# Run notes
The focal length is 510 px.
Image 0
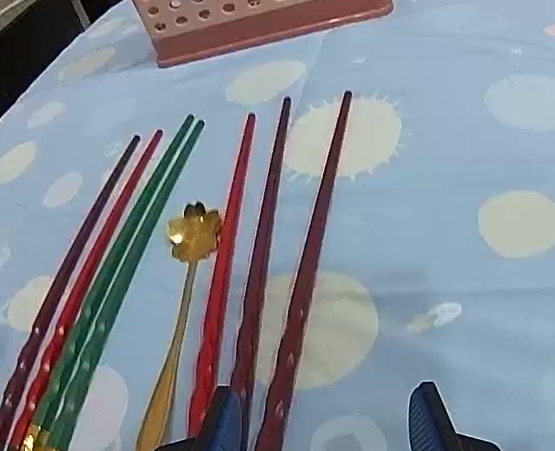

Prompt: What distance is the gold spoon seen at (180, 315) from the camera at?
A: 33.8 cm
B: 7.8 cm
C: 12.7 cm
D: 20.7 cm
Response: D

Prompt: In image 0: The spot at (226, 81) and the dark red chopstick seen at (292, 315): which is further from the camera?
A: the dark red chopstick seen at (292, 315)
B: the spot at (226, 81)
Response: B

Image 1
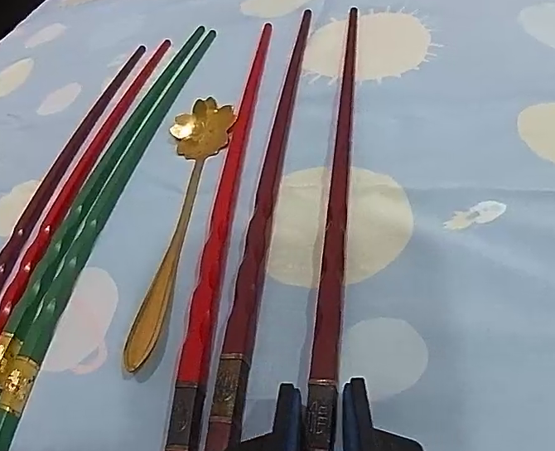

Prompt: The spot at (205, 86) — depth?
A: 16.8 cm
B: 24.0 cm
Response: B

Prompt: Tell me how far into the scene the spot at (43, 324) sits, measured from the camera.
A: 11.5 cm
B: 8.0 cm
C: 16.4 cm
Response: C

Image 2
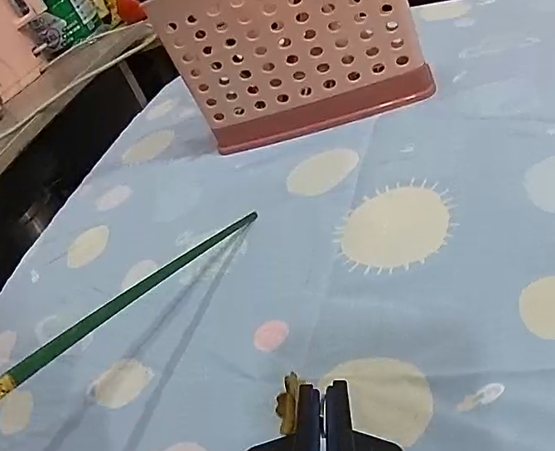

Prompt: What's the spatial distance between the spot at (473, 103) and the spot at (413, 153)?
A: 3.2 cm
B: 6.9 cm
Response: B

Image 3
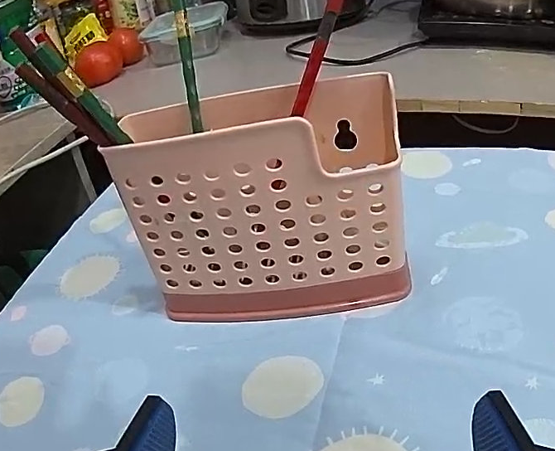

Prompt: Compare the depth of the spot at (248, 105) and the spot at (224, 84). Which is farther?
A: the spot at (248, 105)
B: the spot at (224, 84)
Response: B

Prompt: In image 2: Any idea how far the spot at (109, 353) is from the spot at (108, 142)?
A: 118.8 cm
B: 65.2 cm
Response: B

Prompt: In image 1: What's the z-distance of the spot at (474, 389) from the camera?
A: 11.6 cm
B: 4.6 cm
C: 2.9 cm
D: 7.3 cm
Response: A

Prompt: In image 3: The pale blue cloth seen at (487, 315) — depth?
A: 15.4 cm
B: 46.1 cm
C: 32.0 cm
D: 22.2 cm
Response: C

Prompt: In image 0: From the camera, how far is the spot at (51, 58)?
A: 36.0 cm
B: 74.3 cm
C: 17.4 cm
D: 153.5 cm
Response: B

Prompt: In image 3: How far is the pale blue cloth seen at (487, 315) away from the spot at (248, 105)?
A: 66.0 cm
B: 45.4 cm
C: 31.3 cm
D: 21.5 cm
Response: D

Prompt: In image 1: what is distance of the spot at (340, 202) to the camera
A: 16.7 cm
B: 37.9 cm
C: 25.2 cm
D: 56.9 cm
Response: A

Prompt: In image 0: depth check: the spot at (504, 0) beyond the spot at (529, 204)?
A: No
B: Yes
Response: B

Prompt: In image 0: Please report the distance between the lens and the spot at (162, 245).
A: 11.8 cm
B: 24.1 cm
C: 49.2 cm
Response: B

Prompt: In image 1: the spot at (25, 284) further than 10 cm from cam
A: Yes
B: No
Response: A

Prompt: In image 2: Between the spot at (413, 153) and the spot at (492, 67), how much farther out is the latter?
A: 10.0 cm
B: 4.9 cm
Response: B

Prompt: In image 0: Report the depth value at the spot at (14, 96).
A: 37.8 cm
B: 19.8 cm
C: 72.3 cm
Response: C

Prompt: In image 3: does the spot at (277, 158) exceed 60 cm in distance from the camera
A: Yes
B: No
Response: B

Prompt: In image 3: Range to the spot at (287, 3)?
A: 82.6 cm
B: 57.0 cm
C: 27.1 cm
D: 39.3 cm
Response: A

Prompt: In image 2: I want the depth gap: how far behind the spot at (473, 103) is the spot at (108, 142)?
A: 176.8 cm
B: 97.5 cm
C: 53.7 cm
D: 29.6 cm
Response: C

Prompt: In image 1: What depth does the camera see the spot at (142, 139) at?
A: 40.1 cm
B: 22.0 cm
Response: B

